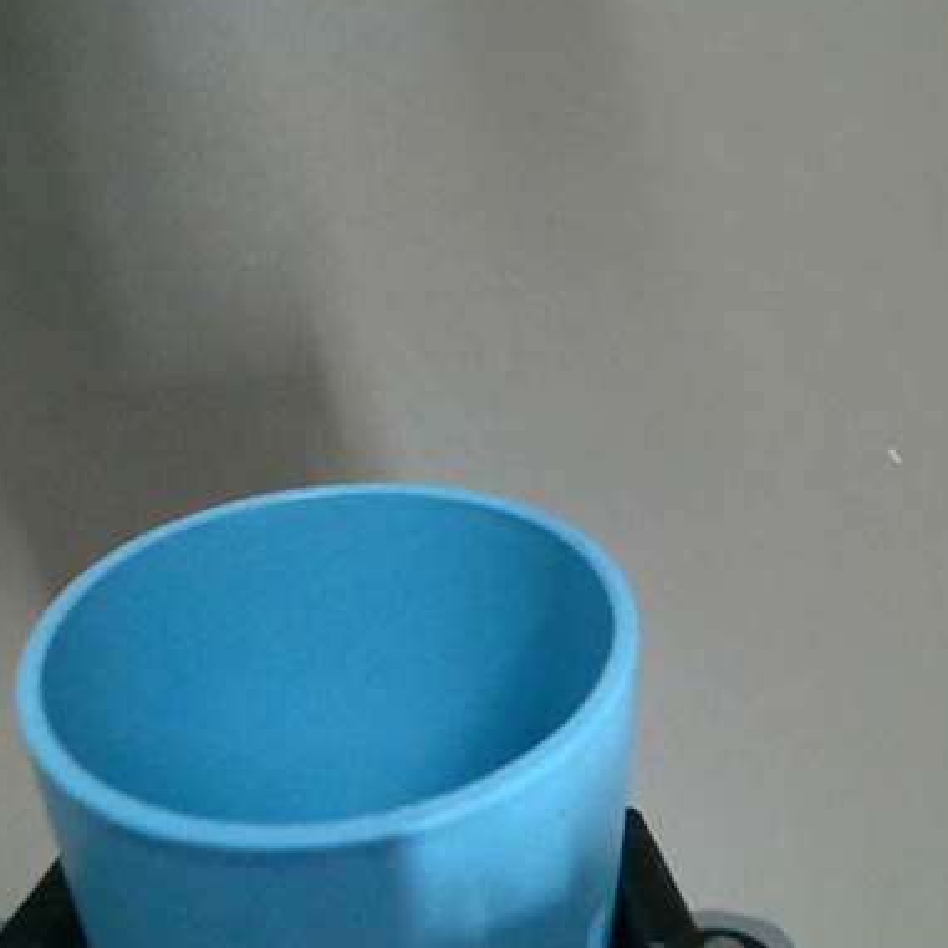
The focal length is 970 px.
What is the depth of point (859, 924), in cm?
27.8
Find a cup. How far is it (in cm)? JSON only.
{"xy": [322, 715], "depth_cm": 16.6}
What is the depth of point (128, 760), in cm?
14.2
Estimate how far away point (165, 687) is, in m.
0.149
